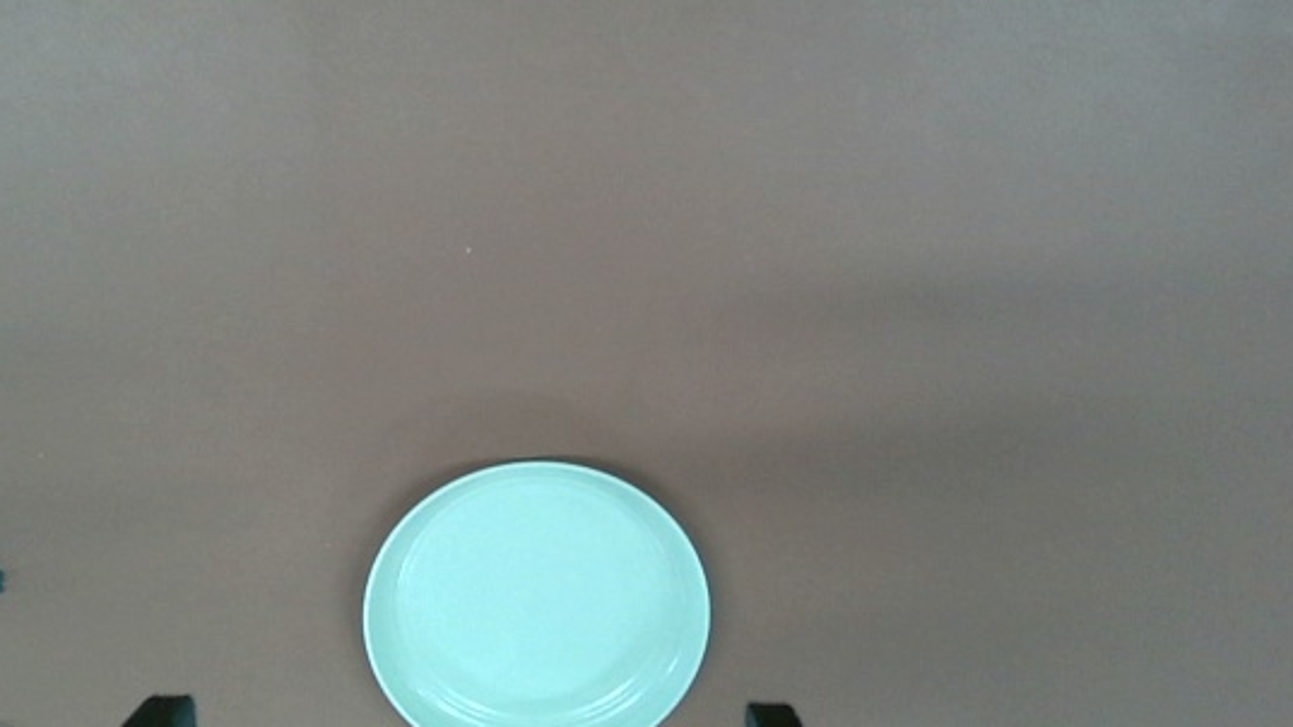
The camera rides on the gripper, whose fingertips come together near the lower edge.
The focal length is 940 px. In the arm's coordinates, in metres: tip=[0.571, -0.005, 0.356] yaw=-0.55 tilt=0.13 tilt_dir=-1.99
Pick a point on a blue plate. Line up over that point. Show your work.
Blue plate: pixel (538, 603)
Going straight down, the gripper lands at: (502, 335)
Error right in the picture: about 0.017 m
Error up in the picture: about -0.161 m
Picture right, in the arm's axes = (cos(yaw), sin(yaw)) = (cos(-0.55), sin(-0.55)) = (0.853, -0.523)
Picture up, in the arm's axes = (-sin(yaw), cos(yaw)) = (0.523, 0.853)
Move = error right * picture right + error up * picture up = 0.017 * (0.853, -0.523) + (-0.161) * (0.523, 0.853) = (-0.070, -0.146) m
Target = tip + move = (0.571, -0.005) + (-0.070, -0.146) = (0.501, -0.151) m
Distance to move = sqrt((-0.070)^2 + (-0.146)^2) = 0.162 m
Lined up before the move (within 0.02 m)? 0.162 >= 0.02, so no
